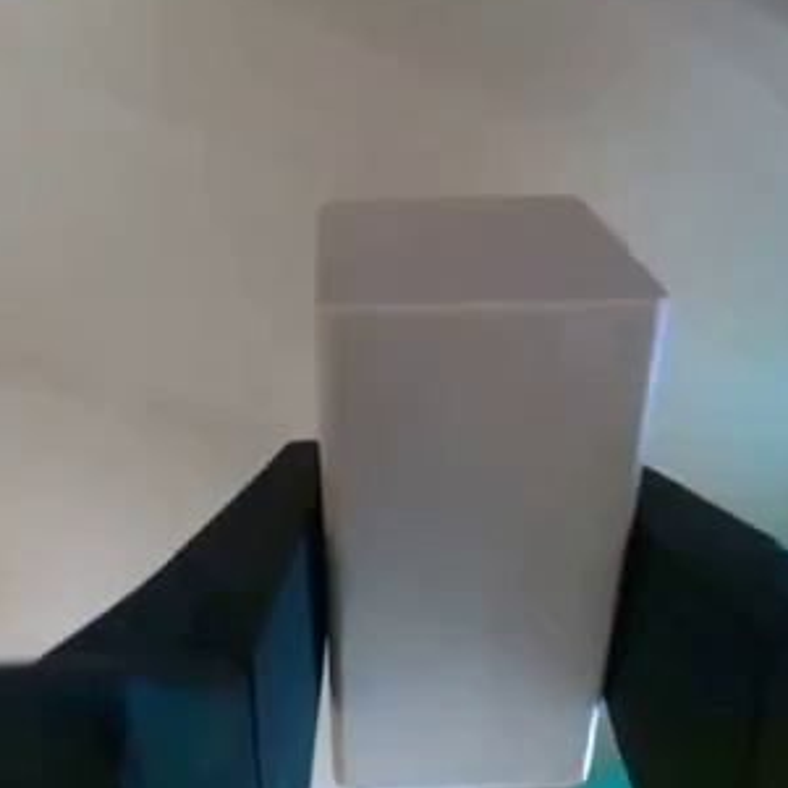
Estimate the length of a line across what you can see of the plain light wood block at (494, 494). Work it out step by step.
Real size ≈ 2.9 cm
Opposite edges: (323, 494), (637, 494)
Size in pixels = 637 − 323 = 314 px
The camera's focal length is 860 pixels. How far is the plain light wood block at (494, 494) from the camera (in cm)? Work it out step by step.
Distance from the camera = focal length × real size ÷ size in pixels = 860 × 2.9 ÷ 314 = 7.9 cm
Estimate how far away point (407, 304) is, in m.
0.069
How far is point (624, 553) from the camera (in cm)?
8.0
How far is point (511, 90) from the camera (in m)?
0.120
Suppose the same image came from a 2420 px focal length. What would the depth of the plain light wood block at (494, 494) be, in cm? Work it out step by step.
Distance from the camera = focal length × real size ÷ size in pixels = 2420 × 2.9 ÷ 314 = 22.4 cm
